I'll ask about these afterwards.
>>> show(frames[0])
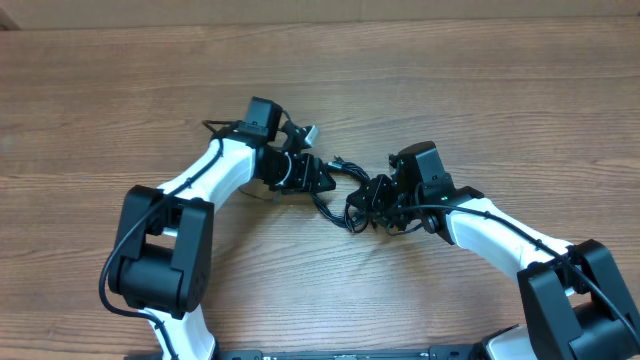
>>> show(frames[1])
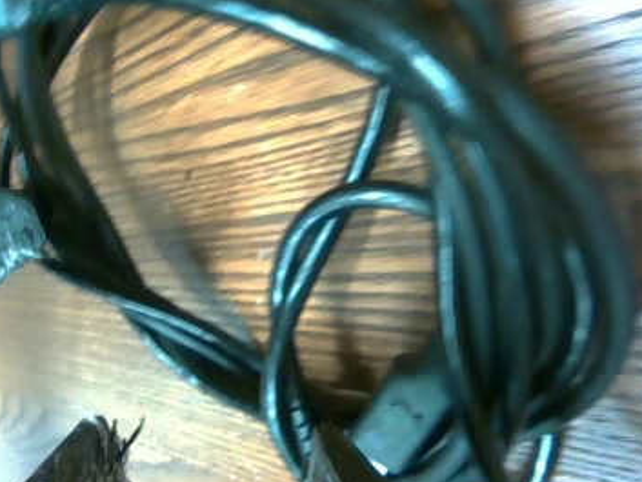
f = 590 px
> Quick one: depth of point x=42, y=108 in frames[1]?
Roughly 0.145 m from the viewpoint.
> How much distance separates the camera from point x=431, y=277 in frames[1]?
0.122 m from the camera.
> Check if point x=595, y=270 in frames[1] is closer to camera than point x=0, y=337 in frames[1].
Yes.
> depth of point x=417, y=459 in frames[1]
Roughly 0.122 m from the viewpoint.
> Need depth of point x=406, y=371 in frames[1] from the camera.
Depth: 0.120 m.
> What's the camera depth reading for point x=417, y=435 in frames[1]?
The depth is 0.119 m.
